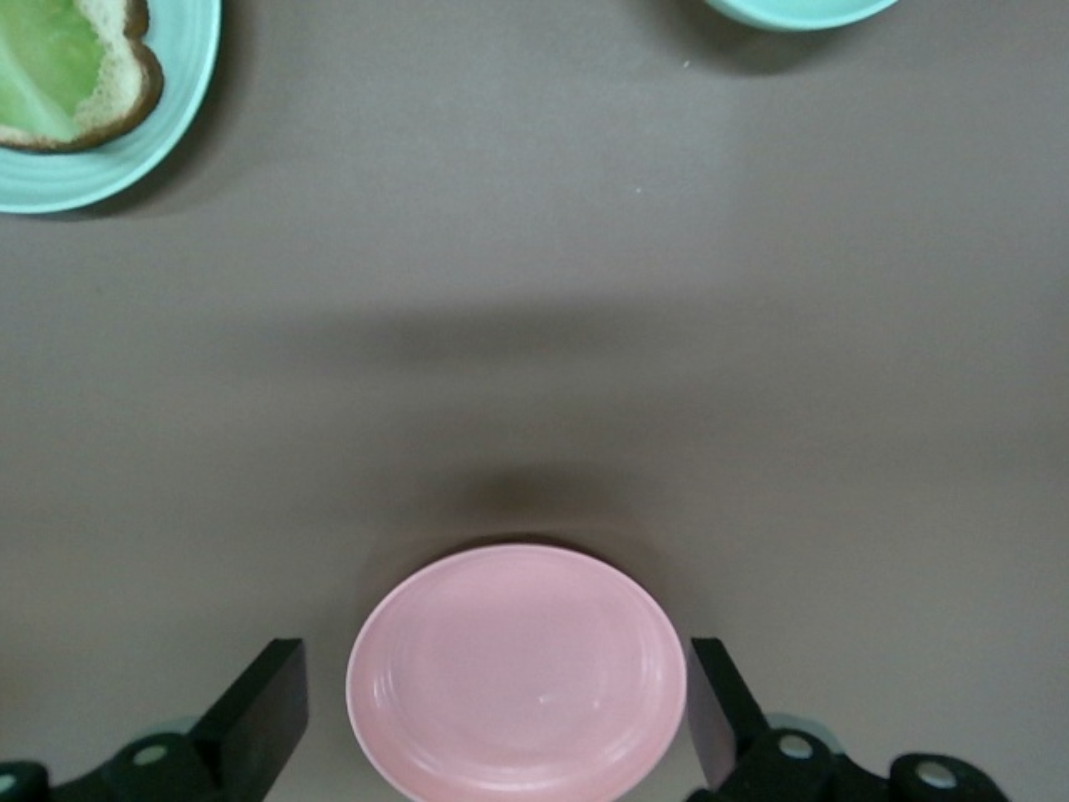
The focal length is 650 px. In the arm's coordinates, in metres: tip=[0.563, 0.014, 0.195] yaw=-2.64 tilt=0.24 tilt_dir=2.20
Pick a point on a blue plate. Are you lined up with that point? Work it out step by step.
Blue plate: at (39, 182)
Where the gripper would land: (508, 405)
Gap right in the image ≈ -0.214 m
Gap up in the image ≈ 0.119 m
Image right, in the arm's axes = (cos(yaw), sin(yaw)) = (cos(-2.64), sin(-2.64)) = (-0.877, -0.481)
Image up, in the arm's axes = (-sin(yaw), cos(yaw)) = (0.481, -0.877)
Move = gap right × image right + gap up × image up = -0.214 × (-0.877, -0.481) + 0.119 × (0.481, -0.877) = (0.245, -0.001) m
Goal = tip + move = (0.563, 0.014) + (0.245, -0.001) = (0.808, 0.013) m
Length of the move = √(0.245² + (-0.001)²) = 0.245 m
Lined up (within 0.02 m)? 0.245 ≥ 0.02, so no
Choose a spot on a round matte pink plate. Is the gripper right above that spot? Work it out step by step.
Round matte pink plate: at (518, 675)
Where the gripper would land: (508, 405)
Gap right in the image ≈ 0.000 m
Gap up in the image ≈ -0.173 m
Image right, in the arm's axes = (cos(yaw), sin(yaw)) = (cos(-2.64), sin(-2.64)) = (-0.877, -0.481)
Image up, in the arm's axes = (-sin(yaw), cos(yaw)) = (0.481, -0.877)
Move = gap right × image right + gap up × image up = 0.000 × (-0.877, -0.481) + (-0.173) × (0.481, -0.877) = (-0.083, 0.152) m
Goal = tip + move = (0.563, 0.014) + (-0.083, 0.152) = (0.480, 0.166) m
Length of the move = √((-0.083)² + 0.152²) = 0.173 m
Lined up (within 0.02 m)? 0.173 ≥ 0.02, so no
